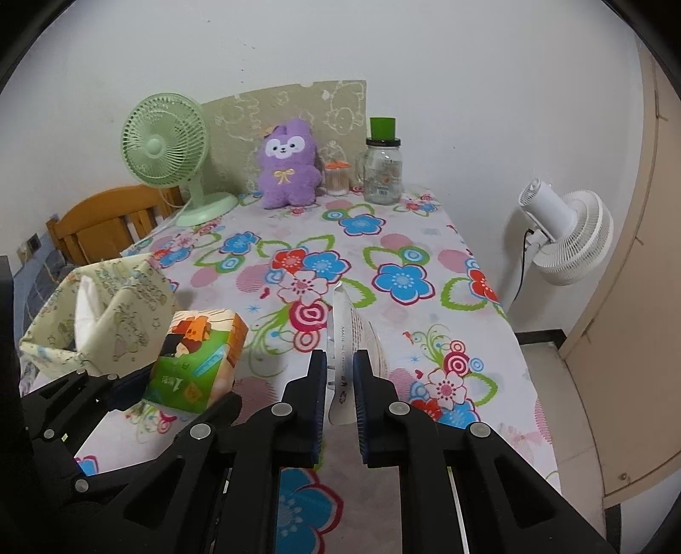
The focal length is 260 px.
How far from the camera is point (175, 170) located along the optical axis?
41.8 centimetres

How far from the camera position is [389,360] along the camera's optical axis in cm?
24.1

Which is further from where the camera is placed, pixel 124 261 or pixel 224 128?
pixel 224 128

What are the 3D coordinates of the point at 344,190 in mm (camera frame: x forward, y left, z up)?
(585, -14, 238)

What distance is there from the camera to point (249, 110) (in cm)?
51.6

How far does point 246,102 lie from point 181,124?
0.725ft

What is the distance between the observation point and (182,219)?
1.746 ft

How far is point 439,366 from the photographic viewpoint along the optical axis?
231mm

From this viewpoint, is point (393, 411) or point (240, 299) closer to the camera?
point (393, 411)

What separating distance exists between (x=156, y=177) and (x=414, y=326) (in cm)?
55.9

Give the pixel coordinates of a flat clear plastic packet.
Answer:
(347, 336)

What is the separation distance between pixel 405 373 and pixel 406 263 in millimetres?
179

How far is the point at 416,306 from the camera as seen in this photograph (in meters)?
0.294

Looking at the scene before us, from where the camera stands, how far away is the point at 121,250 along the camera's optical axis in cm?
75.0

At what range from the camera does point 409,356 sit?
0.798ft

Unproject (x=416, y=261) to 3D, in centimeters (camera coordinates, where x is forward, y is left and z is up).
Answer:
(36.5, -11.2, 4.5)

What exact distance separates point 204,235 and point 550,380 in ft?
4.745

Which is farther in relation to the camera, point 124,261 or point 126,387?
point 124,261
